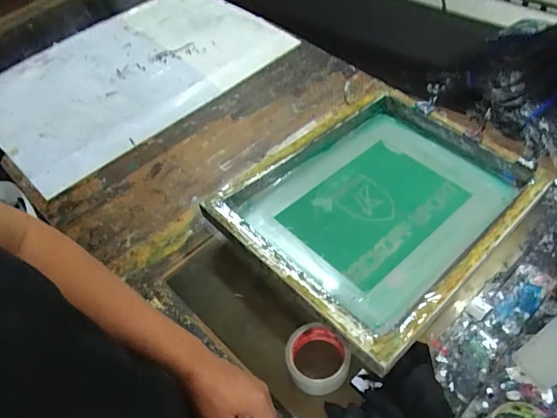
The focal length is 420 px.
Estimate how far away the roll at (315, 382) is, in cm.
60.4
